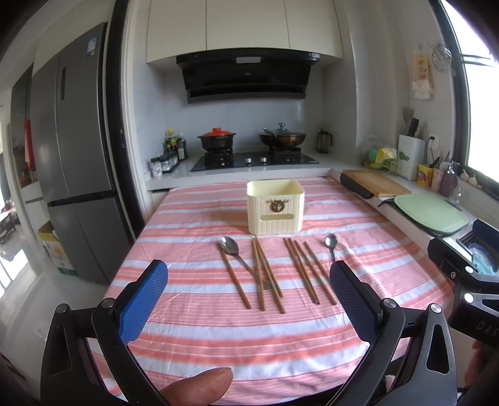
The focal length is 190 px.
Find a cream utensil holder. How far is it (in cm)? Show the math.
Position in the image: (274, 202)
Edge pixels: (247, 208), (303, 206)
Size in the image = sqrt((303 - 247)**2 + (208 - 206)**2) = 56 px
Actual size ~ 15.6 cm
Depth = focal length * actual size / size in the image = 190 * 15.6 / 56 = 52.9 cm
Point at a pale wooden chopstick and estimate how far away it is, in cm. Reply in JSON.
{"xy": [224, 255], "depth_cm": 47.8}
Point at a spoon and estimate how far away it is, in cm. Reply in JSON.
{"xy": [331, 240], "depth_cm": 48.6}
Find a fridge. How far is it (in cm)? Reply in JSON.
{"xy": [87, 212], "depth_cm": 90.2}
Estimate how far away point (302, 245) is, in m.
0.498
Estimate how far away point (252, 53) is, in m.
0.864
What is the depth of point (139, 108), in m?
0.819
